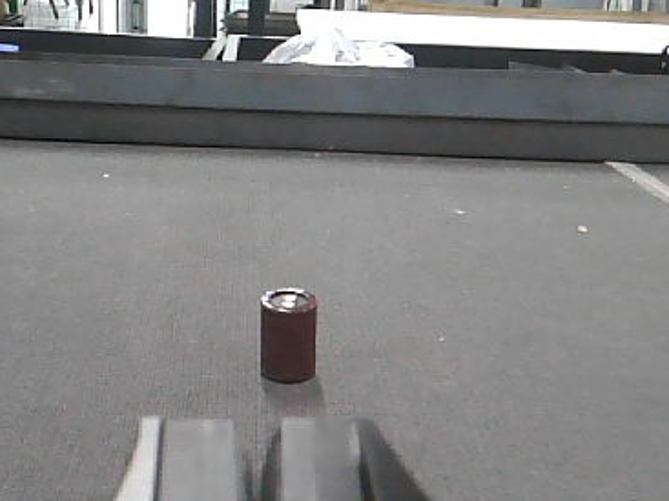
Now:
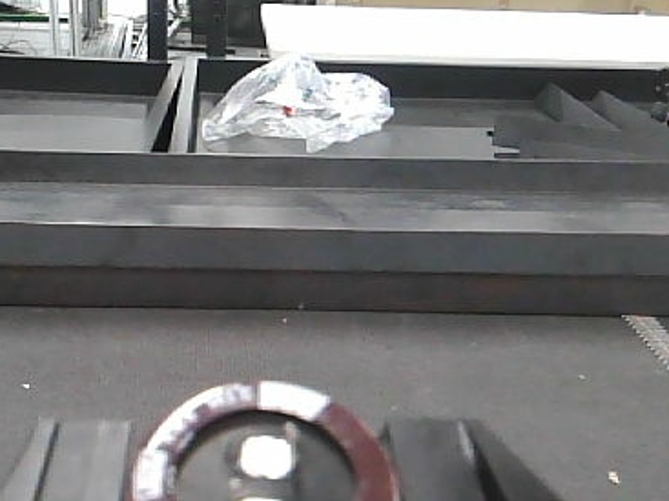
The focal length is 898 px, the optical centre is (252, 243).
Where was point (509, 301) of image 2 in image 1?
[507, 145]
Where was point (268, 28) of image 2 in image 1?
[303, 25]
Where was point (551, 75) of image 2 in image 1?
[565, 55]
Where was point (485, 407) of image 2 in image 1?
[481, 198]
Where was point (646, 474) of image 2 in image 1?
[610, 230]
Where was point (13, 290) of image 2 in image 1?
[92, 126]
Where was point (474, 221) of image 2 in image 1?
hidden
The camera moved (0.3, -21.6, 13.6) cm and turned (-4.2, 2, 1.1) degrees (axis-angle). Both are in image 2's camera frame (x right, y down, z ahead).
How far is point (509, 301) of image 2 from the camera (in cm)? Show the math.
In image 1: (507, 145)
Lens distortion: small
With the camera's turn undone = (507, 145) rotated by (4.2, -2, -1.1) degrees = (473, 74)
Disparity in y = 74 − 301 = -227 px
Pixels from centre = 74 − 243 = -169 px
Depth = (focal length × move down − pixels from centre × move ahead) ÷ disparity = (898 × (-21.6) − (-169) × 13.6) ÷ (-227) = (-19396.8 − (-2298.4)) ÷ (-227) = -17098.4 ÷ (-227) = 75.3 cm
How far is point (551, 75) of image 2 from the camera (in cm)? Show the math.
In image 1: (565, 55)
Lens distortion: small
With the camera's turn undone = (565, 55) rotated by (4.2, -2, -1.1) degrees = (531, -18)
Disparity in y = -18 − 75 = -93 px
Pixels from centre = -18 − 243 = -261 px
Depth = (focal length × move down − pixels from centre × move ahead) ÷ disparity = (898 × (-21.6) − (-261) × 13.6) ÷ (-93) = (-19396.8 − (-3549.6)) ÷ (-93) = -15847.2 ÷ (-93) = 170.4 cm
